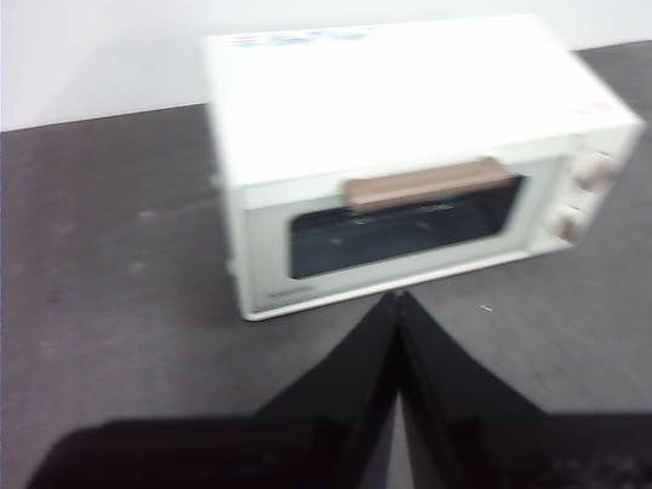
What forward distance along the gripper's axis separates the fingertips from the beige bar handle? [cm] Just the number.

29.2

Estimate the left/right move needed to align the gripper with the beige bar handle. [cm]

right: 0.7

